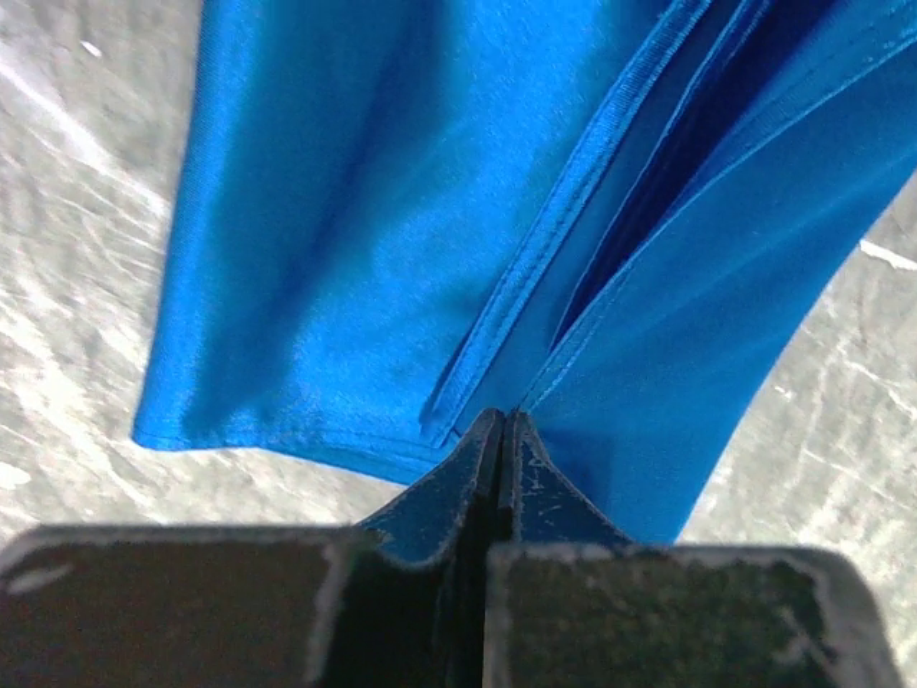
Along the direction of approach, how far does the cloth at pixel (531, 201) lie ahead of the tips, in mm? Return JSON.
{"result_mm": 51}
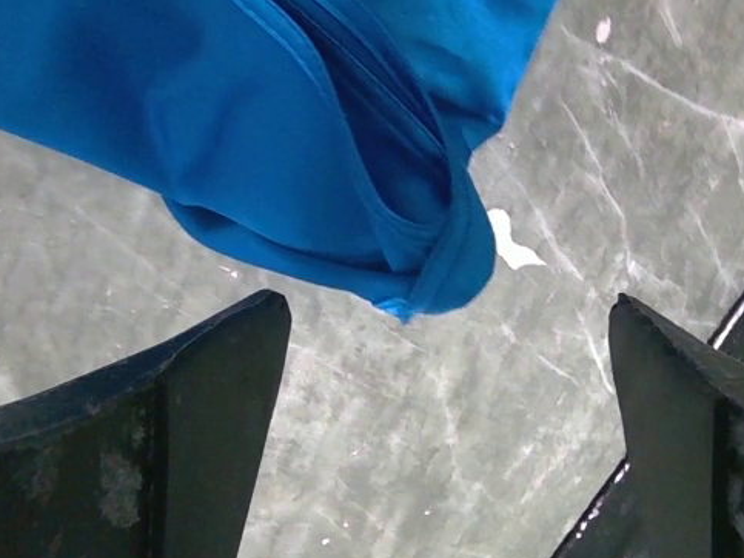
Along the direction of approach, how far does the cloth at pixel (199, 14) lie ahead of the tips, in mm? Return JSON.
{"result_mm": 76}
